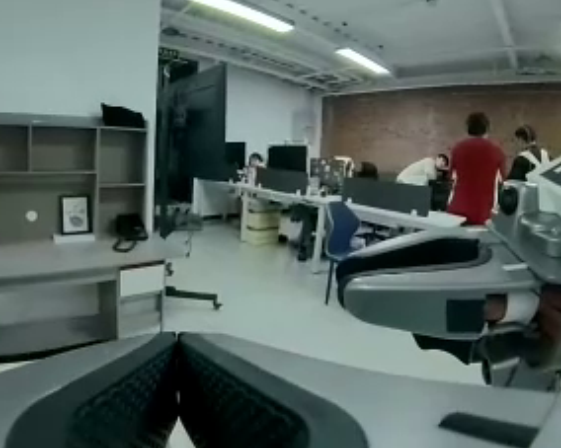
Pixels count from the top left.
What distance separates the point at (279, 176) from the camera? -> Roughly 11.5 ft
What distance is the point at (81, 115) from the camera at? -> Roughly 3.7 ft
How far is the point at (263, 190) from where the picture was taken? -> Roughly 12.0 ft
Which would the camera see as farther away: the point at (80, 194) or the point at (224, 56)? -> The point at (224, 56)
